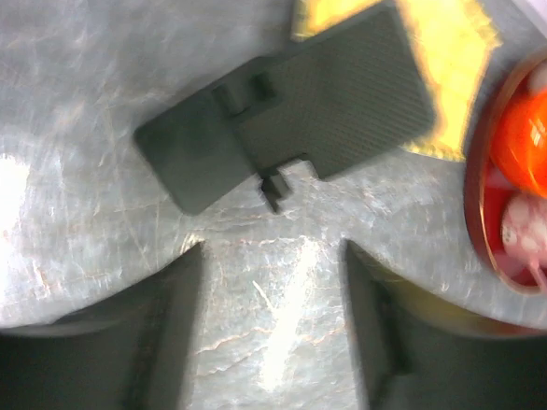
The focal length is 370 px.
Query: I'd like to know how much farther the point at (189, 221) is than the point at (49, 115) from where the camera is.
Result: 4.9 centimeters
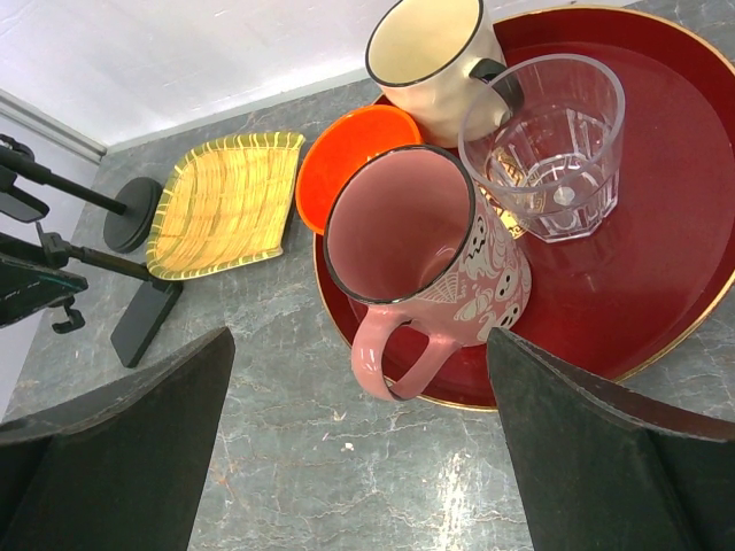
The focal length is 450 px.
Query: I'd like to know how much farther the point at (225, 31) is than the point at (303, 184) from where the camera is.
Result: 11.9 centimeters
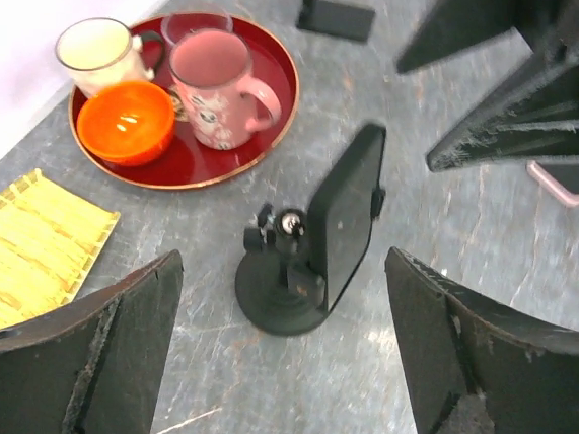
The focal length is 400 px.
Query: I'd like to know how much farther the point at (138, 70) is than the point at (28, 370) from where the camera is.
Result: 43.3 centimeters
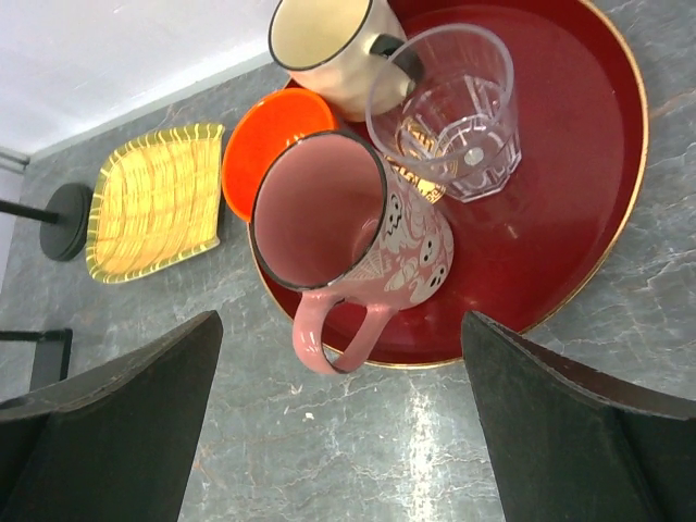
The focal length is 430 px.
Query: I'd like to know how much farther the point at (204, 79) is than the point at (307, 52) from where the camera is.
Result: 19.0 centimeters
